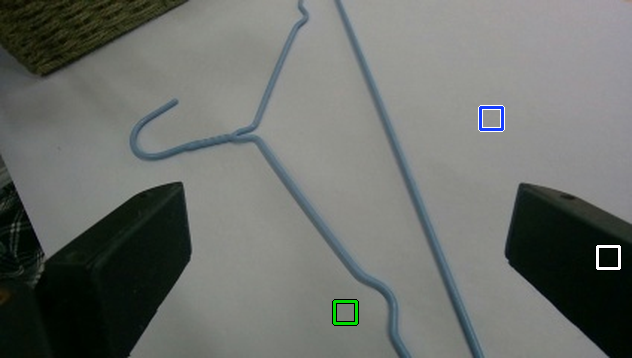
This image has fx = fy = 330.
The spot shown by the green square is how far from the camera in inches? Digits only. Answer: 7.2
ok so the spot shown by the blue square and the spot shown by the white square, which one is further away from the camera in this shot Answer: spot shown by the blue square
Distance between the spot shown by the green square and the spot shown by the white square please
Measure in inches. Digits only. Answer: 5.5
